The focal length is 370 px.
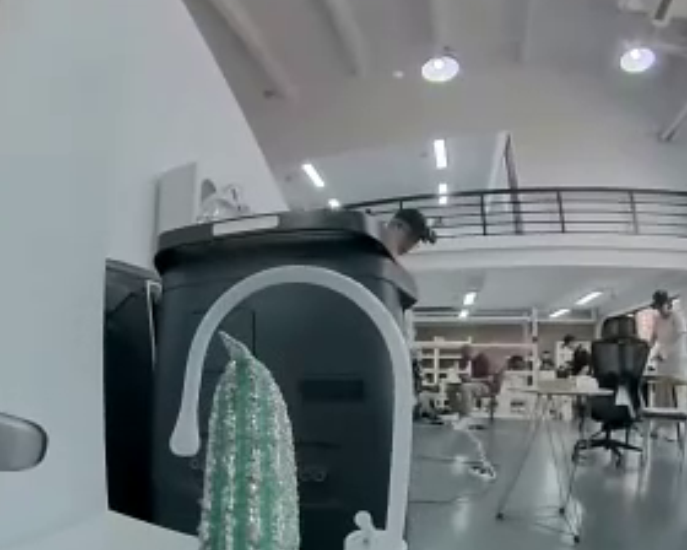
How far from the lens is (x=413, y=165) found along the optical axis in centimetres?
583.1

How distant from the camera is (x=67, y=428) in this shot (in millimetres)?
439

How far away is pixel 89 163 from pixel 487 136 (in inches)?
229.54

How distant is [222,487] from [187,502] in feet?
2.42

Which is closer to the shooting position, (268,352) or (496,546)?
(268,352)

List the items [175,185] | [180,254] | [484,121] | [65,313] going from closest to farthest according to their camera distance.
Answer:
[65,313]
[180,254]
[175,185]
[484,121]

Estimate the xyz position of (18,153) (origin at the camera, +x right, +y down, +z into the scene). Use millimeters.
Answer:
(-484, -226, 450)

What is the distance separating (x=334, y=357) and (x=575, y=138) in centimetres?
613.0

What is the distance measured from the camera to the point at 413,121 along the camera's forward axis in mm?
5546

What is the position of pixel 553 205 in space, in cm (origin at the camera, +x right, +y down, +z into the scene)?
(312.0, -113.5, 551.8)

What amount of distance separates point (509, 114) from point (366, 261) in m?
5.67

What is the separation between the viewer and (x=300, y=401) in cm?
64.3

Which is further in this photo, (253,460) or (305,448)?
(305,448)

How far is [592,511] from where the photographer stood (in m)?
1.66

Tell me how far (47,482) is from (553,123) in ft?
21.41

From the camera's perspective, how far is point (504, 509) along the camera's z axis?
175.9 centimetres

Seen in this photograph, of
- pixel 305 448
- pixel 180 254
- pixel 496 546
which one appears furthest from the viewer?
pixel 496 546

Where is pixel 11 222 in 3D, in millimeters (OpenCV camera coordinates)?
(-477, -110, 424)

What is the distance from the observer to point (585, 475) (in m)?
2.26

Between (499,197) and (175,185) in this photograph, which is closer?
(175,185)

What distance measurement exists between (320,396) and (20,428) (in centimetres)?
56.2

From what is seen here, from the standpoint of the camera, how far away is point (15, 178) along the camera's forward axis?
44.1cm

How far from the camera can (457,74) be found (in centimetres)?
526.7
